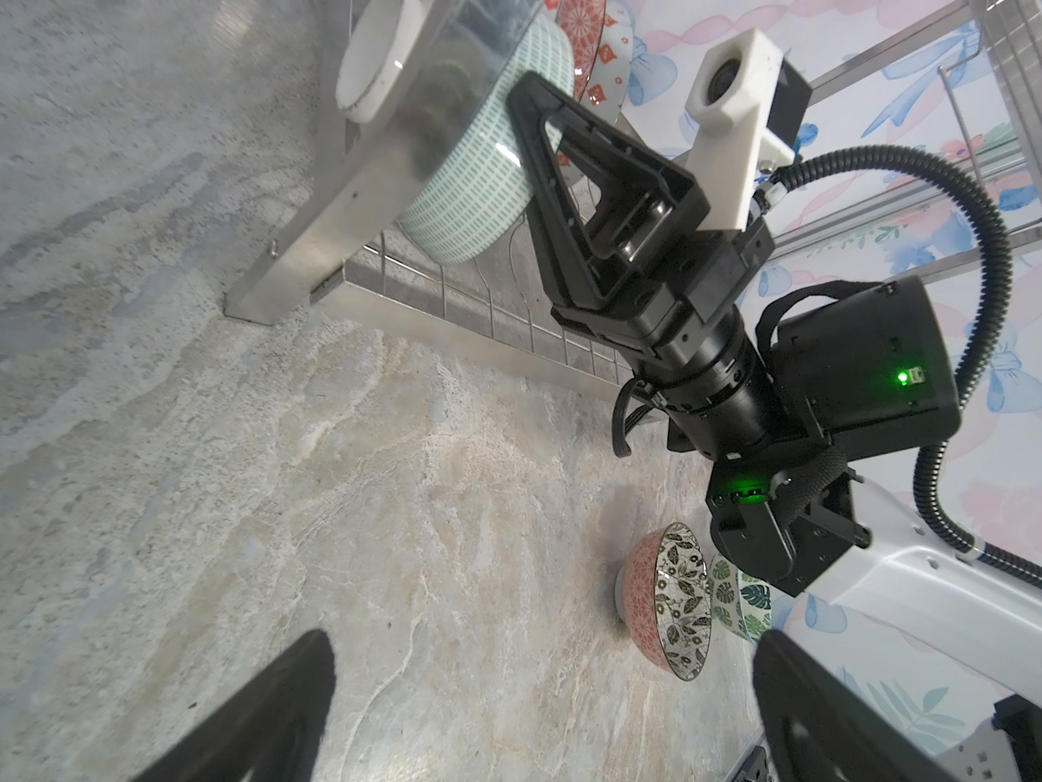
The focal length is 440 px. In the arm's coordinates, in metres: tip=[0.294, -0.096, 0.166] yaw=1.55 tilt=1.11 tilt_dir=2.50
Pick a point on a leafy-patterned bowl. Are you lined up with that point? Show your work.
Leafy-patterned bowl: pixel (673, 631)
Going straight down, the gripper lands at: (270, 616)
Error right in the picture: about 0.340 m
Error up in the picture: about -0.033 m
Picture right, in the arm's axes = (cos(yaw), sin(yaw)) = (cos(1.55), sin(1.55)) = (0.021, 1.000)
Picture up, in the arm's axes = (-sin(yaw), cos(yaw)) = (-1.000, 0.021)
Move = error right * picture right + error up * picture up = 0.340 * (0.021, 1.000) + (-0.033) * (-1.000, 0.021) = (0.040, 0.339) m
Goal = tip + move = (0.294, -0.096) + (0.040, 0.339) = (0.334, 0.243) m
Length of the move = sqrt(0.040^2 + 0.339^2) = 0.341 m
Lined up (within 0.02 m)? 0.341 >= 0.02, so no
